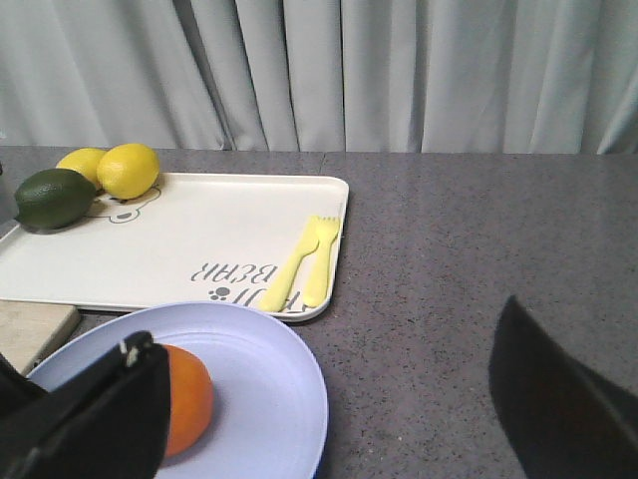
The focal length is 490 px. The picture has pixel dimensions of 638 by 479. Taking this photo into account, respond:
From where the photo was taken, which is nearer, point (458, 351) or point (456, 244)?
point (458, 351)

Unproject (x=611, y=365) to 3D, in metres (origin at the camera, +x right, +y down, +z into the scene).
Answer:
(0.227, 0.105, 0.380)

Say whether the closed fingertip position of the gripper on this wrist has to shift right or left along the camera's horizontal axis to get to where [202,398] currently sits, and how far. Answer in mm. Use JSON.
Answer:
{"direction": "left", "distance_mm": 77}

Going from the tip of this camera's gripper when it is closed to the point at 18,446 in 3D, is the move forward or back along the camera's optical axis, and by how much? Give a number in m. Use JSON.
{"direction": "back", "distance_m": 0.046}

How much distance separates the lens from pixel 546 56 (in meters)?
0.627

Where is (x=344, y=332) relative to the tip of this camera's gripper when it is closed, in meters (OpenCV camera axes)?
(0.022, 0.058, 0.305)

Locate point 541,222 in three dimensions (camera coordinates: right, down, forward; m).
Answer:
(0.252, -0.007, 0.551)

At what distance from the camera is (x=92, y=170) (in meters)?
0.609

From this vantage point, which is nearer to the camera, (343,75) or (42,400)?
(42,400)

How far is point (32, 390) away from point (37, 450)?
0.173 m

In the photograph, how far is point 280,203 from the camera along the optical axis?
0.606 m

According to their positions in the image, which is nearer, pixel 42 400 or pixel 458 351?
pixel 42 400

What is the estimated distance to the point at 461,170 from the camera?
0.666 m

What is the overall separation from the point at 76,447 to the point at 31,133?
86.9cm

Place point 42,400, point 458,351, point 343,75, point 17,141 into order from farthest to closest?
point 17,141, point 343,75, point 458,351, point 42,400

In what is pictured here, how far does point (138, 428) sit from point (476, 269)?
0.431 metres

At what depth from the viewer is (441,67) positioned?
2.119 ft

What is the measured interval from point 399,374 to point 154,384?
0.302m

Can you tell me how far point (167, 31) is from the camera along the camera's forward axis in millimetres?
669

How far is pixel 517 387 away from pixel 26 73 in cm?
85.2

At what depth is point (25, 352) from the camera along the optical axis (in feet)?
1.304

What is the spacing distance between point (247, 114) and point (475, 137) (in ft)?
1.083

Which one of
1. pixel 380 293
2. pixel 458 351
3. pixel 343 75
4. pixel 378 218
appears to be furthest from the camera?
pixel 343 75

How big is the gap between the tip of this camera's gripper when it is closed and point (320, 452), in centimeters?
20.6

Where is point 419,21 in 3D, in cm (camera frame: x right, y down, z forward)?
(13.2, -26.3, 62.9)

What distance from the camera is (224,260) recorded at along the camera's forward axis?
511 millimetres

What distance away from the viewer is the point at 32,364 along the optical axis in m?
0.391
